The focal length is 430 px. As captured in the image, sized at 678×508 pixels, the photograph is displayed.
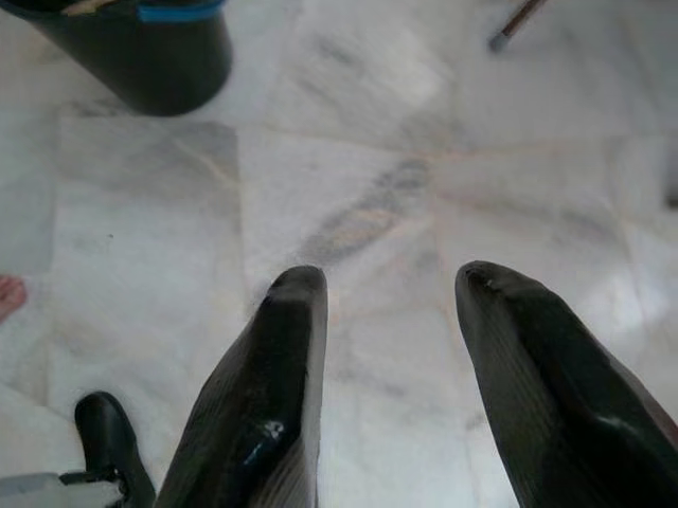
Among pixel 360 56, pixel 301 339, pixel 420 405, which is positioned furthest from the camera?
pixel 360 56

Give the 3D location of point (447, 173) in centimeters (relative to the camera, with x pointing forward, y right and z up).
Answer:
(72.8, 18.4, 13.3)

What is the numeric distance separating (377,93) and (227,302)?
44.6cm

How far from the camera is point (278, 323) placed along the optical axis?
6.6cm

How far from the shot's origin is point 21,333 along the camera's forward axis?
27.06 inches

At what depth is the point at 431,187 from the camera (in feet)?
2.36

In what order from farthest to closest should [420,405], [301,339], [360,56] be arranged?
[360,56]
[420,405]
[301,339]

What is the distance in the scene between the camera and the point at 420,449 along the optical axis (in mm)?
632

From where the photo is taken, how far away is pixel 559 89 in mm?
824

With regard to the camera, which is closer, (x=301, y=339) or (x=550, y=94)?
(x=301, y=339)

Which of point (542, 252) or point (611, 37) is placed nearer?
point (542, 252)

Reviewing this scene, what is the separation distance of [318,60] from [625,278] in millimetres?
640

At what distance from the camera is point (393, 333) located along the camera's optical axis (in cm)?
66.6

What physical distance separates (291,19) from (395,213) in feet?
1.39

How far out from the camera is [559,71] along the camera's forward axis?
0.83 metres

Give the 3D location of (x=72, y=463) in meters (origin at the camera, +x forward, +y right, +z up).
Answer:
(0.646, -0.401, -0.319)

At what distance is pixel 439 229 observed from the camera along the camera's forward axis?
2.301ft

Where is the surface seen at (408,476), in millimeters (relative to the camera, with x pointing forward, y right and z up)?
(625, 101, -329)

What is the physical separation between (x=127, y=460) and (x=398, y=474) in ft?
1.28

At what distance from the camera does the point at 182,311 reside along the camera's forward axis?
68.3 cm

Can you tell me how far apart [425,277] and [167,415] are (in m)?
0.45

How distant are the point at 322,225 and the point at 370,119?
0.693 ft

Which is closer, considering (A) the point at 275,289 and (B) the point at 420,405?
(A) the point at 275,289
